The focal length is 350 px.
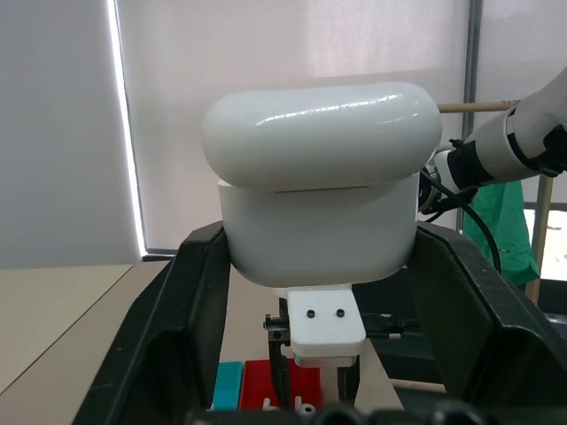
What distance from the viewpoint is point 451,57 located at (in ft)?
3.169

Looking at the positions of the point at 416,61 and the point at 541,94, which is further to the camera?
the point at 416,61

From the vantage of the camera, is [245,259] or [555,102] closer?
[245,259]

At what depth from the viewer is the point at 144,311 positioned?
6.3cm

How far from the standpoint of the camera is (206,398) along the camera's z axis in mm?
69

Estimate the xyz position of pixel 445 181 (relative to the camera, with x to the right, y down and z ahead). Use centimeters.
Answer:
(16.4, -3.5, 35.4)

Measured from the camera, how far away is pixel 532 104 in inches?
11.15

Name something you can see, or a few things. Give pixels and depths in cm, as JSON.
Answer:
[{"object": "glossy white rounded earbud case", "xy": [321, 186], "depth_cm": 7.8}, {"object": "beige tabletop", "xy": [52, 353], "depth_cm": 40.6}]

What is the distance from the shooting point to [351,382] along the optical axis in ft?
0.882

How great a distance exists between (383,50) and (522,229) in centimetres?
60.3

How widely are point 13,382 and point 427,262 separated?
1.476ft

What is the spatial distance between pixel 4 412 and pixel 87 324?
6.23 inches

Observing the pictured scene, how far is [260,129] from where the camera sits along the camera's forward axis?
0.069 meters

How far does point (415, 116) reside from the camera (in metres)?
0.069

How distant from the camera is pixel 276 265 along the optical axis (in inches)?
3.56

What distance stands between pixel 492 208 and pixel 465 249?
904 mm

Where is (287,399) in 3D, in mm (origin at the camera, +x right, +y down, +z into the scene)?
(2, 155, 288)
